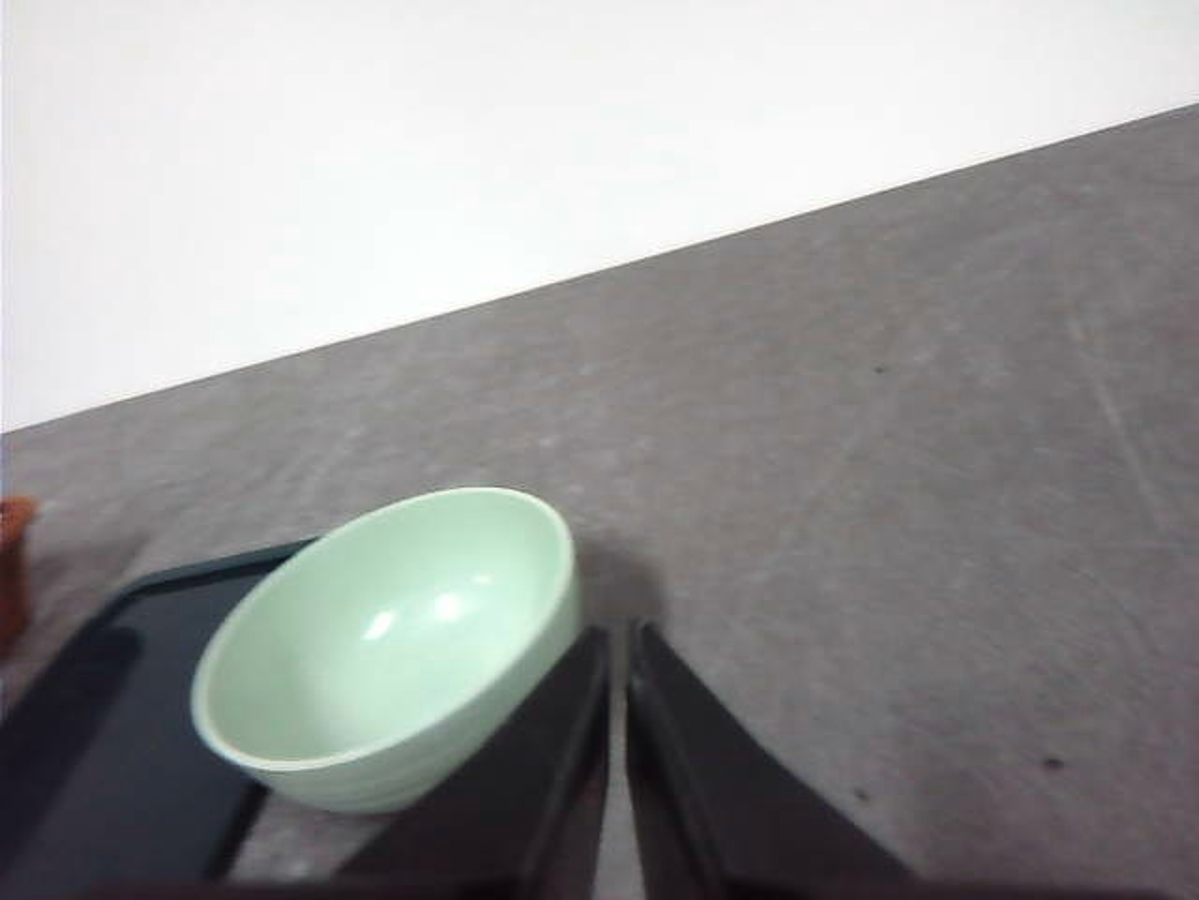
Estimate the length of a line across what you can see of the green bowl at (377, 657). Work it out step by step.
Actual size ≈ 13.3 cm
Edges: (257, 777), (535, 499)
Size in pixels = √((535 - 257)² + (777 - 499)²) = 393 px
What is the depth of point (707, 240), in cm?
71.5
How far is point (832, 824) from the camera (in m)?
0.075
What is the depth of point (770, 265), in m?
0.628
